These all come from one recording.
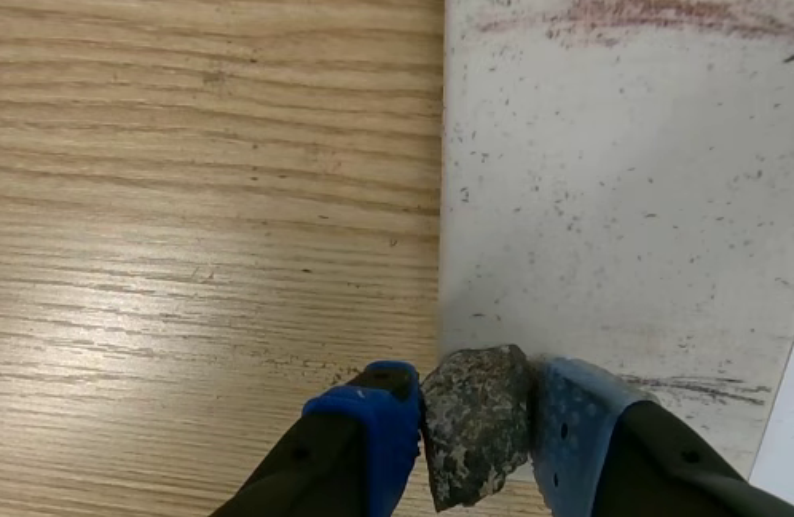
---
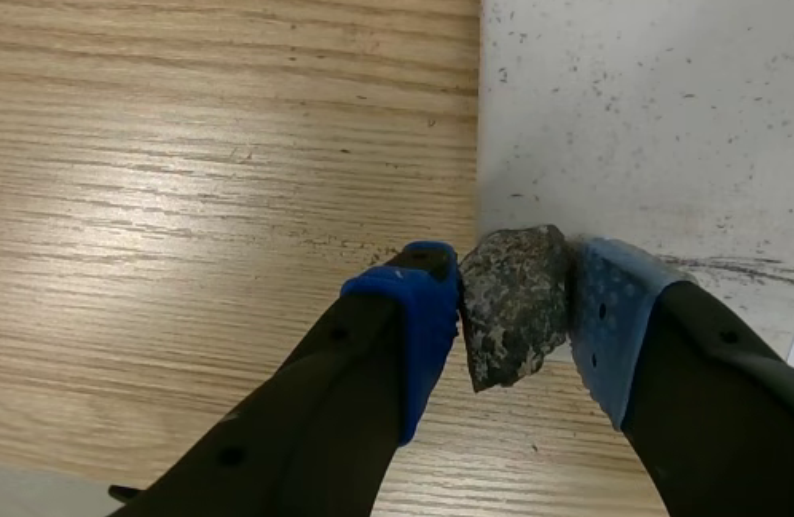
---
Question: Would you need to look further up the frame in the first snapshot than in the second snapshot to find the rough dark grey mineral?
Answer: no

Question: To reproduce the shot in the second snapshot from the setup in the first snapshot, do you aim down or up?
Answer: down

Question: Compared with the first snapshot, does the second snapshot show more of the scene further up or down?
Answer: down

